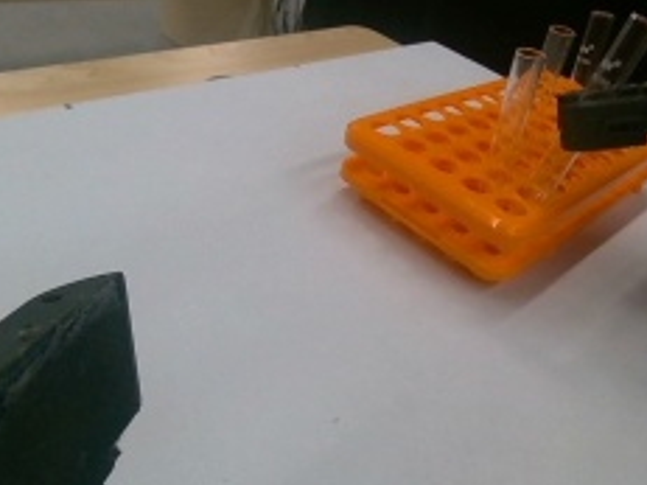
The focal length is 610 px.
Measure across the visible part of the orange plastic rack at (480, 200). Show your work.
Actual size ≈ 14.8 cm
Edges: (368, 115), (588, 221)
Size in the image = √((588 - 368)² + (221 - 115)²) = 244 px
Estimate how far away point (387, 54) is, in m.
0.59
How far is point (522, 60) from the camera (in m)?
0.30
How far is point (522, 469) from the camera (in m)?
0.25
